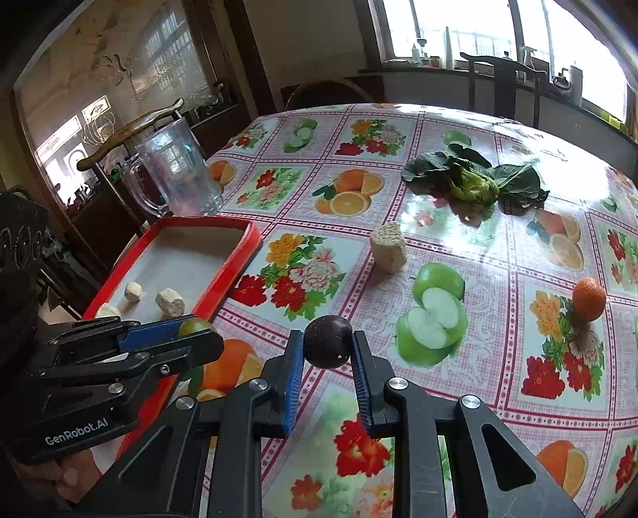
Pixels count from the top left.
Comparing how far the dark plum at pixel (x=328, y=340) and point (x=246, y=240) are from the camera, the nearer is the dark plum at pixel (x=328, y=340).
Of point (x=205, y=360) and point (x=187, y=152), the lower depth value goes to point (x=205, y=360).
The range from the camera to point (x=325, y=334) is 11.2 cm.
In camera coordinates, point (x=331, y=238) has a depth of 23.2 cm.
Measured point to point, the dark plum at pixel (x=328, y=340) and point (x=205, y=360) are 6.9 cm apart.
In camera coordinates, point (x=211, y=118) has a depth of 109.1 cm.
